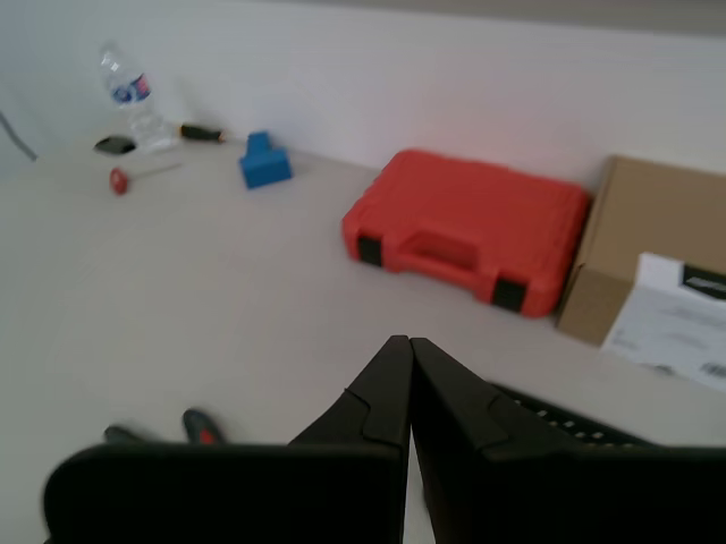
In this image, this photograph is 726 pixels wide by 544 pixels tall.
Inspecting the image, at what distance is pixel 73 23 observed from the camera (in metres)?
0.842

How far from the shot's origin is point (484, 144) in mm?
622

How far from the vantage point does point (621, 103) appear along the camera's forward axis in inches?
19.79

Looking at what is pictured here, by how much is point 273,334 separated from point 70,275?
340mm

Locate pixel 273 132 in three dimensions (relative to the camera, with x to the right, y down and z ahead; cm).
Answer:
(-17.5, -25.9, 80.2)

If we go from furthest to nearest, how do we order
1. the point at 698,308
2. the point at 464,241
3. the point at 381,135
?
1. the point at 381,135
2. the point at 464,241
3. the point at 698,308

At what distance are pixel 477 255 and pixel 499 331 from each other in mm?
92

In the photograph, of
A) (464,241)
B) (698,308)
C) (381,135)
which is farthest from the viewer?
(381,135)

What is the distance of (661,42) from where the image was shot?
44.4cm

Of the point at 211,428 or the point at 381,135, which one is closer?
the point at 211,428

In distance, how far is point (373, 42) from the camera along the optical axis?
23.18 inches

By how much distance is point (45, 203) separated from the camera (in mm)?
769

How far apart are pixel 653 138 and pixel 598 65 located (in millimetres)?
112

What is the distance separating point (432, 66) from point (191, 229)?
42.9 centimetres

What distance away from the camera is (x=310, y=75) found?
676 mm

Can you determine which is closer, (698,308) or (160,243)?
(698,308)

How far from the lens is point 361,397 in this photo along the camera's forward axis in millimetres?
72

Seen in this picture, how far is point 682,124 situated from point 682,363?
0.265m

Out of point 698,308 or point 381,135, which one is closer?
point 698,308

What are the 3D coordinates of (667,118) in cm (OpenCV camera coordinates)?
(33.6, -17.6, 49.2)

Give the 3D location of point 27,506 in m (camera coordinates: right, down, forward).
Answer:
(-0.321, 0.218, 0.411)

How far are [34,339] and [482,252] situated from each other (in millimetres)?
570

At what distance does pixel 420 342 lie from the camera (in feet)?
0.330
